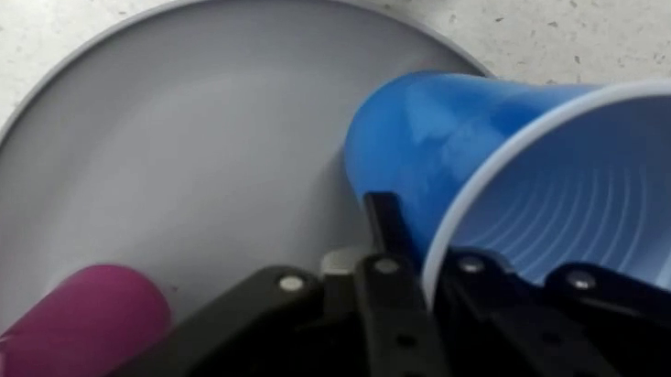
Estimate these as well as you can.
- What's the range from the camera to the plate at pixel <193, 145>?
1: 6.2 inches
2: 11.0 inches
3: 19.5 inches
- 2
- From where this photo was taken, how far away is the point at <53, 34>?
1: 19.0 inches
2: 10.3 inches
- 2
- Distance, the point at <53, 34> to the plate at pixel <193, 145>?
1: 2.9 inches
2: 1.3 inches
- 1
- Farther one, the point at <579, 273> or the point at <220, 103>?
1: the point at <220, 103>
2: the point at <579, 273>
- 1
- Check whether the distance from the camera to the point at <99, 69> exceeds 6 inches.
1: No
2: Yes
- 2
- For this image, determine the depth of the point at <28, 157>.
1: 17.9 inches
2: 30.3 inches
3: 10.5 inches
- 3
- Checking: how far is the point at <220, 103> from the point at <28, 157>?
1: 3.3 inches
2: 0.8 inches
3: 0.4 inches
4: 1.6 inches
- 1
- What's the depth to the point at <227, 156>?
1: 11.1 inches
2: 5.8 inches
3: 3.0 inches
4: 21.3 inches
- 1
